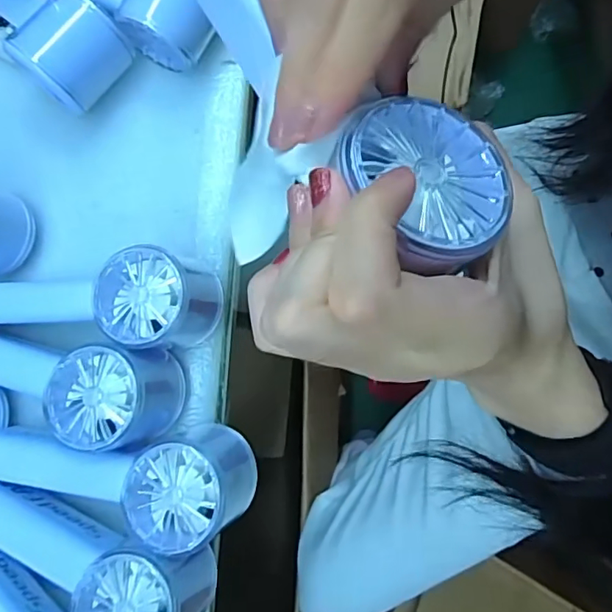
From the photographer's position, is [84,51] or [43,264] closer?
[84,51]

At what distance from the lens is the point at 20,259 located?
0.33 meters

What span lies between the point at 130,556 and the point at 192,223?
0.20 meters

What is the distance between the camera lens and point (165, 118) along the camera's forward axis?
0.34 meters

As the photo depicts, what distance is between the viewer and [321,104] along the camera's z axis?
0.445ft

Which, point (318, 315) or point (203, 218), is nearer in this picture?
point (318, 315)

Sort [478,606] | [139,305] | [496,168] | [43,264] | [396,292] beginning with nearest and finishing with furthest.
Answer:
1. [396,292]
2. [496,168]
3. [139,305]
4. [43,264]
5. [478,606]

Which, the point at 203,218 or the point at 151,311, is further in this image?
the point at 203,218

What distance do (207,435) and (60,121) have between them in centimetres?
23.6

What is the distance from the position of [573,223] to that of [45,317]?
0.36 m

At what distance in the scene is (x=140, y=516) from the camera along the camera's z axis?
0.27 m

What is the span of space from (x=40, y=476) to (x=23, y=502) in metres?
0.02

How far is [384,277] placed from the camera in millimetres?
116

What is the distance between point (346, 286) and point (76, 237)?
279 mm

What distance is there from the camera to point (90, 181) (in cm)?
34.0

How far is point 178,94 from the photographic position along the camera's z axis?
0.34m

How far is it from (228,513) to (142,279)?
0.443ft

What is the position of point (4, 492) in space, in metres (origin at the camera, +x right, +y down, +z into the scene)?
(-0.172, 0.105, 0.303)

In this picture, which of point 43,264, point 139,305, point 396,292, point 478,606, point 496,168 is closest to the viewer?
point 396,292

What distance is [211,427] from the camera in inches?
12.45

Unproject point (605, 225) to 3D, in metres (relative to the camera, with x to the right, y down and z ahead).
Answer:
(0.205, -0.056, 0.336)

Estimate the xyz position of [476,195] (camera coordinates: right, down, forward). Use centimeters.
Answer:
(5.3, -3.5, 15.3)

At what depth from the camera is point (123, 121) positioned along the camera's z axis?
1.121ft
